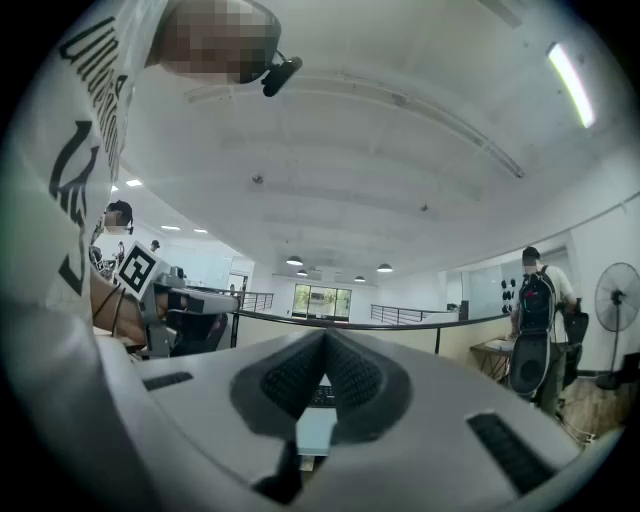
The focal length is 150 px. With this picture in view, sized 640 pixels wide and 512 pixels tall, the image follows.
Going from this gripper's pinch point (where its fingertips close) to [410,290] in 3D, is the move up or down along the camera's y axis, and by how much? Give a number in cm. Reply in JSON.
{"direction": "down", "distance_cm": 147.6}

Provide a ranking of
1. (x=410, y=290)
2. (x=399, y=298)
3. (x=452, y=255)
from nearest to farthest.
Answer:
(x=452, y=255), (x=410, y=290), (x=399, y=298)

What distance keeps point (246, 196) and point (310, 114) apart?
2.796 metres

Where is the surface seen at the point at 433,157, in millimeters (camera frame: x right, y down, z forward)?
(1975, -1728, 2118)

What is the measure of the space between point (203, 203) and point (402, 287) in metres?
7.354

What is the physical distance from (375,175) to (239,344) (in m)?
3.478

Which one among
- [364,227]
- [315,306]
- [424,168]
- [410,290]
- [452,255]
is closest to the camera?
[424,168]

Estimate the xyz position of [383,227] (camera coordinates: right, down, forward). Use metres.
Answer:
(1.905, -0.804, 4.698)

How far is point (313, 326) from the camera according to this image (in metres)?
1.113

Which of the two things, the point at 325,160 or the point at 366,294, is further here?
the point at 366,294

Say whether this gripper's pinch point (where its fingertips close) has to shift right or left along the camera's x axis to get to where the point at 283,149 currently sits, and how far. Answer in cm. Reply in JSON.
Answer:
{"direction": "left", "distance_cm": 78.1}

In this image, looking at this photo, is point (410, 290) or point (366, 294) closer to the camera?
point (410, 290)

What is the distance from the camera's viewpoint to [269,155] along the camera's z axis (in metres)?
2.588

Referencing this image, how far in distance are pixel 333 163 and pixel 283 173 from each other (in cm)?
115.1

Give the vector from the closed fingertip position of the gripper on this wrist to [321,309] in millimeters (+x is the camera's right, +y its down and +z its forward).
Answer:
(-184, 2858, 7194)

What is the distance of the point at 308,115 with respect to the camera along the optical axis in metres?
1.819

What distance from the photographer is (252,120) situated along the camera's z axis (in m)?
1.853

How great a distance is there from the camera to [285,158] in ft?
8.775

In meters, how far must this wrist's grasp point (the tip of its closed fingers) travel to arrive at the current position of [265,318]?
1.190

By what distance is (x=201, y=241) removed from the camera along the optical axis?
5412 millimetres

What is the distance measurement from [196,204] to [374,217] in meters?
4.555

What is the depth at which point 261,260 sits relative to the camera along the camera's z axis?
5.894 metres

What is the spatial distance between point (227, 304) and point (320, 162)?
315.2cm

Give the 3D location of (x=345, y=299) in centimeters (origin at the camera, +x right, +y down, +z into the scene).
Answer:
(106.6, 250.8, 766.8)

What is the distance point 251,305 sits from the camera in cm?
561.3

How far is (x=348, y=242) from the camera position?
18.910 feet
